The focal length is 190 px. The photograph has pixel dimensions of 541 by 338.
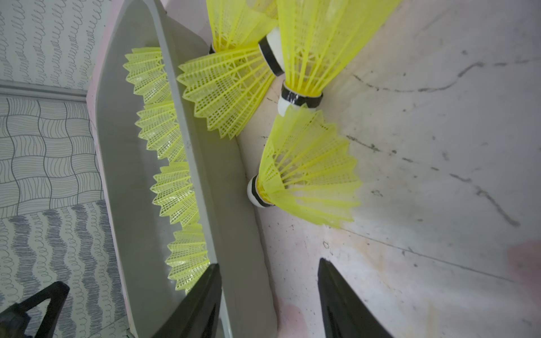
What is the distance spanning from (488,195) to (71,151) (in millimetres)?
890

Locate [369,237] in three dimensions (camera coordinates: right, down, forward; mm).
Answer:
(64, 42, 119)

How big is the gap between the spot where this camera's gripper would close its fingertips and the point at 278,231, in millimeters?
69

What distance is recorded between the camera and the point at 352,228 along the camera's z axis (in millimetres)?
125

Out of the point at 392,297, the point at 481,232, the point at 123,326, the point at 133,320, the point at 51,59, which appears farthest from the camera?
the point at 123,326

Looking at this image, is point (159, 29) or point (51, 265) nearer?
point (159, 29)

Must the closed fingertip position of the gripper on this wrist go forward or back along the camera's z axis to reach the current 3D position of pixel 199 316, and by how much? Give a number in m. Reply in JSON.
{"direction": "back", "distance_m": 0.028}

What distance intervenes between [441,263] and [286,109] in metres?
0.113

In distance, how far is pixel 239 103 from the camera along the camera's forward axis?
132 mm

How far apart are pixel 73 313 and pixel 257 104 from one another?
77.8cm

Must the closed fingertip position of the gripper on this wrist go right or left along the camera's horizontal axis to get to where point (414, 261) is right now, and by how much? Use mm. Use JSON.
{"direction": "right", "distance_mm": 81}

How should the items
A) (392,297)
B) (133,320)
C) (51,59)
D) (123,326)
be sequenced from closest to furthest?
(392,297), (133,320), (51,59), (123,326)

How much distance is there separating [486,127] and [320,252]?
0.364 feet

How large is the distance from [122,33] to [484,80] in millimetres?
281

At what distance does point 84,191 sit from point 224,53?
74.1cm

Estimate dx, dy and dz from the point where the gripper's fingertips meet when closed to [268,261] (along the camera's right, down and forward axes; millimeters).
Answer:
(0, 32, 80)

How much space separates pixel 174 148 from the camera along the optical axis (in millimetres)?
186

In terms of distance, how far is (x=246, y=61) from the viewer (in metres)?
0.124

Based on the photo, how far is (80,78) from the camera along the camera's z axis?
1.907 ft

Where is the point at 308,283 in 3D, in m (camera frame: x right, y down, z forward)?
(0.032, 0.087, 0.150)

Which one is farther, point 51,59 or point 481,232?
point 51,59

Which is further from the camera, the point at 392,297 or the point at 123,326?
the point at 123,326

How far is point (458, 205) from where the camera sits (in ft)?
0.301

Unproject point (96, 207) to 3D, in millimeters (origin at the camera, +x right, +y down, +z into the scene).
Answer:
(-554, 127, 610)

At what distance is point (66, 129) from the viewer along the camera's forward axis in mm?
603

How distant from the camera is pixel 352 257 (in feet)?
0.414

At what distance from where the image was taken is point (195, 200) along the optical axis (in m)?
0.175
